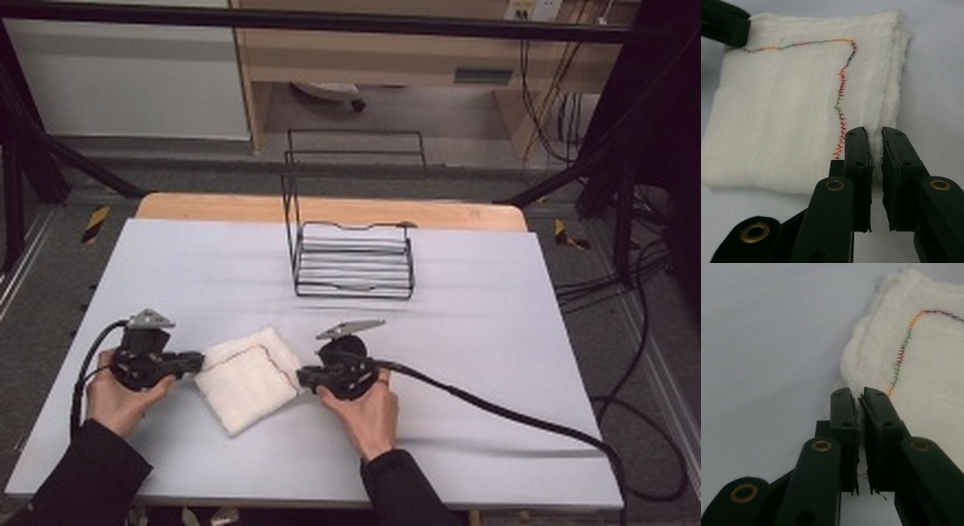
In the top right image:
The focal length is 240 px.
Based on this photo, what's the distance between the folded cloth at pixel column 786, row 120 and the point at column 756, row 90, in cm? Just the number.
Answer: 4.0
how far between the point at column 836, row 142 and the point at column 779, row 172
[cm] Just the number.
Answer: 4.2
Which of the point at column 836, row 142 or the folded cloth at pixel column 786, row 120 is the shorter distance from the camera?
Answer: point at column 836, row 142
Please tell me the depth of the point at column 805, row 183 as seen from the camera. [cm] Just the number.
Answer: 13.4
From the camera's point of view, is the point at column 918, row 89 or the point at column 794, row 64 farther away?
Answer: point at column 794, row 64
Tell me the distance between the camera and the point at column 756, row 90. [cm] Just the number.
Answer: 19.2
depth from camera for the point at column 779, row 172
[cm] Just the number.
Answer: 15.0
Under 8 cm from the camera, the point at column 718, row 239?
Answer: no
